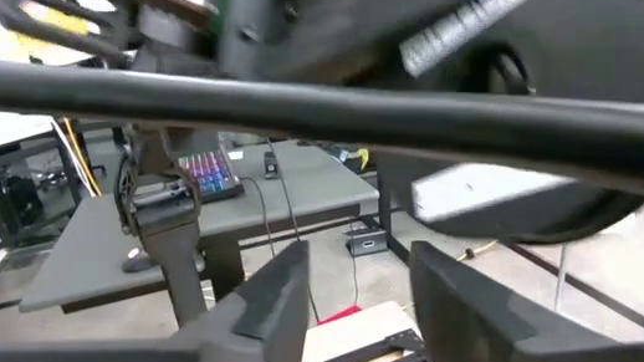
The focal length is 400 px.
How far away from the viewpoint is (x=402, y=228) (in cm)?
295.3

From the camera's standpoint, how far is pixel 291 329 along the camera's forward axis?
7.7 centimetres

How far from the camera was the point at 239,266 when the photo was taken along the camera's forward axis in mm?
927

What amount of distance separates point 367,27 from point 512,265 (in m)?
2.593

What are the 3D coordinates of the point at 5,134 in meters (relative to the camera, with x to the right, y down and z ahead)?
(-2.030, -0.294, 2.568)

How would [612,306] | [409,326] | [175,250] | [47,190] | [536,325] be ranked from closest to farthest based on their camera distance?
[536,325]
[175,250]
[409,326]
[612,306]
[47,190]

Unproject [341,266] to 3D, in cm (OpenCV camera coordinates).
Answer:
(12.2, 54.2, 252.8)

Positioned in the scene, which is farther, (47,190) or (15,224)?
(47,190)

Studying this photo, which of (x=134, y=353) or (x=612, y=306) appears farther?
(x=612, y=306)

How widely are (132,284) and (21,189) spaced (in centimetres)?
280.3

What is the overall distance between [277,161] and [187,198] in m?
0.772

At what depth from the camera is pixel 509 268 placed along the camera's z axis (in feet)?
7.708

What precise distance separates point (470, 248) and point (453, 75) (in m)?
2.682

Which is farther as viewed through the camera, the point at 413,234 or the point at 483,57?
the point at 413,234

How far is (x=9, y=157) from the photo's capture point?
8.670 feet

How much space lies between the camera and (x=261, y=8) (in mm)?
113

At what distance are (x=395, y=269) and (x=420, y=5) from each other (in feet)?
8.040

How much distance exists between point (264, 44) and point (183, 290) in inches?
18.64

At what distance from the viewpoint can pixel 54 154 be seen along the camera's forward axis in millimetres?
3085

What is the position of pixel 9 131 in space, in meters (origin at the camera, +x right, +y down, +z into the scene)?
(-2.023, -0.321, 2.591)

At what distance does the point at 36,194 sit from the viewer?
10.158 feet

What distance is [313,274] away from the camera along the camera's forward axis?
2482mm

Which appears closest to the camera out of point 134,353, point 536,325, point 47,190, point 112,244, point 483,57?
point 134,353
